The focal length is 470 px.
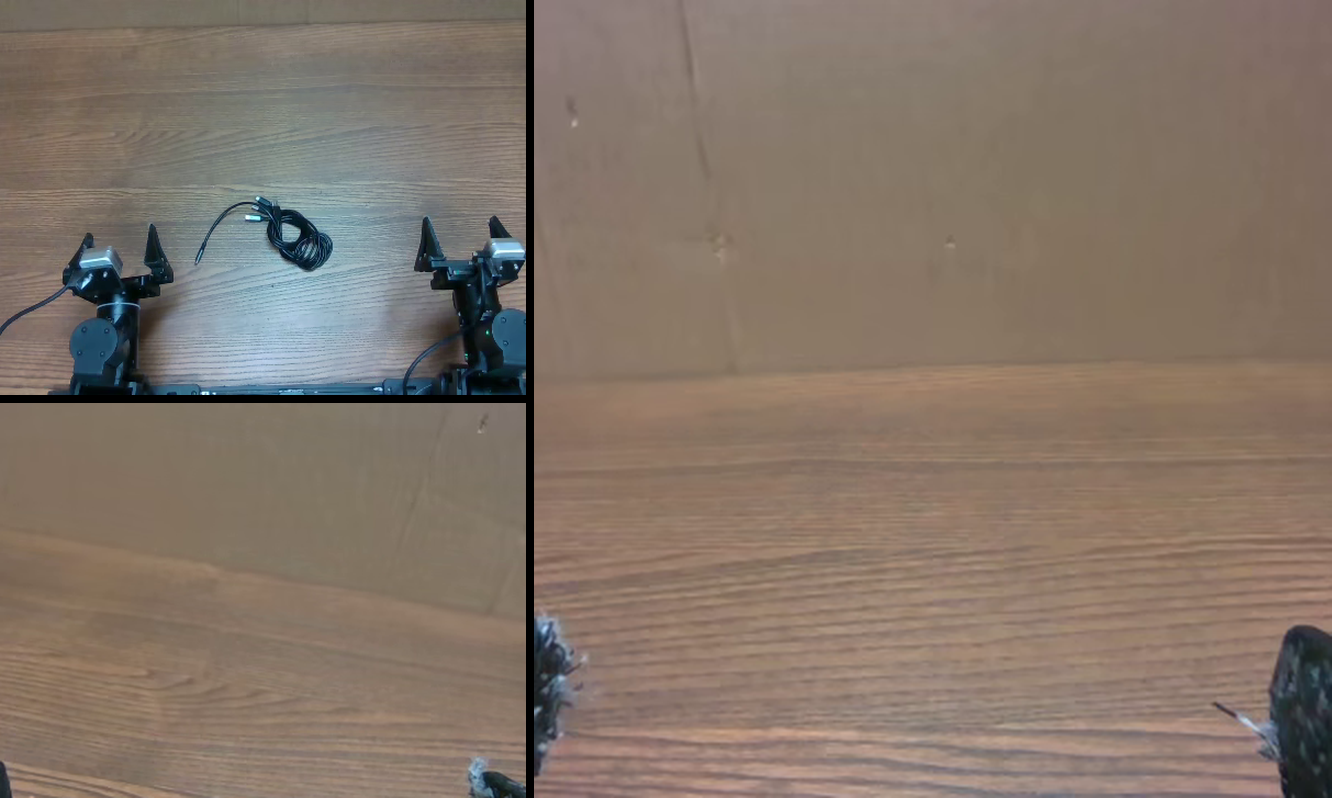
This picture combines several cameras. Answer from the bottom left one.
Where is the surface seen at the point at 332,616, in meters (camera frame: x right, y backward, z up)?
(0.079, -0.545, -0.020)

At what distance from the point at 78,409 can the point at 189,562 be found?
221 mm

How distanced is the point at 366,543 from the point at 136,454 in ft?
1.002

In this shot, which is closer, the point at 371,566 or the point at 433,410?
the point at 433,410

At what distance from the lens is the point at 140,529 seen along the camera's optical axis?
0.611m

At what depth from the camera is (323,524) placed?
59.7cm

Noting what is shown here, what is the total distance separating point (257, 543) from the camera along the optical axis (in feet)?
2.005

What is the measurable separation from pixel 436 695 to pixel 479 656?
0.117 m

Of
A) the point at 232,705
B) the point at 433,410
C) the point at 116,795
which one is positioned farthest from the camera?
the point at 433,410

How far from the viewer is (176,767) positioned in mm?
309

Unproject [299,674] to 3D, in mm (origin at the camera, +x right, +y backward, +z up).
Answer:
(33, -429, -68)

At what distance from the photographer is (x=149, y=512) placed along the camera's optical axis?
0.601 metres

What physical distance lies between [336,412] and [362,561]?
18.3 cm

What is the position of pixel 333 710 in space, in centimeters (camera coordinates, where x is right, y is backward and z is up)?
(5.9, -39.2, -9.3)

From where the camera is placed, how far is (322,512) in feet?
1.935

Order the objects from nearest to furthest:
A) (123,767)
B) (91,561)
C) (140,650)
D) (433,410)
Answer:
(123,767) < (140,650) < (433,410) < (91,561)

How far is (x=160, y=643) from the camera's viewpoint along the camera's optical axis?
0.437 m

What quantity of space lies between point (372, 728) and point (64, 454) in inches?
18.86

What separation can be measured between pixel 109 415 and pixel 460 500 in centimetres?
42.9

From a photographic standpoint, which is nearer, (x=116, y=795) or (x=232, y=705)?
(x=116, y=795)

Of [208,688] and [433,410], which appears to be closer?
[208,688]

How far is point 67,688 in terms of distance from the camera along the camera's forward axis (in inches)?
14.14

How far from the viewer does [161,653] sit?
423mm
